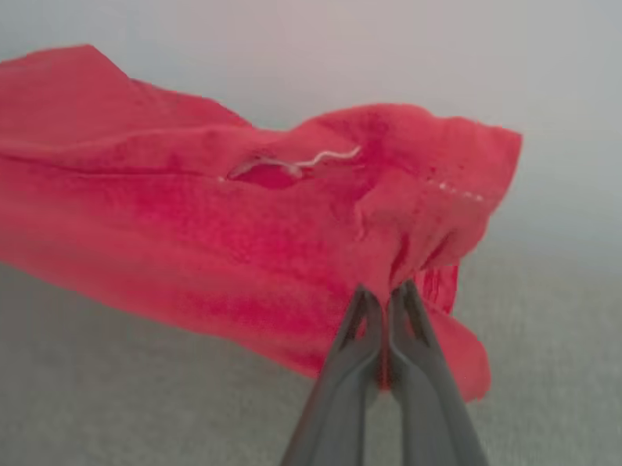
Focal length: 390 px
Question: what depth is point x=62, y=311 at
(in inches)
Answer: 9.7in

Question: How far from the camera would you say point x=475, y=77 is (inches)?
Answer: 11.5in

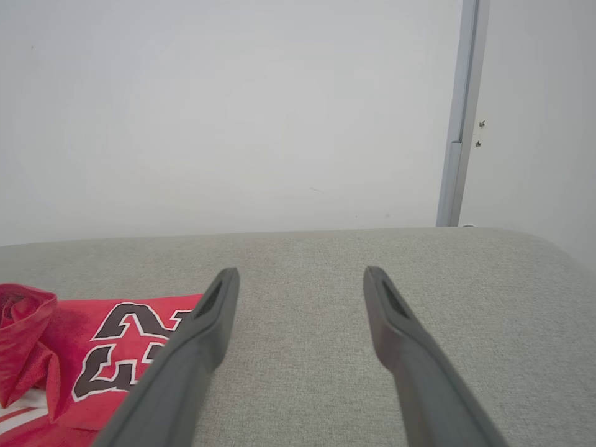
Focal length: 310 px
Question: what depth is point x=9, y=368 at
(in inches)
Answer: 7.5in

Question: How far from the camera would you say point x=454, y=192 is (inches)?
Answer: 25.1in

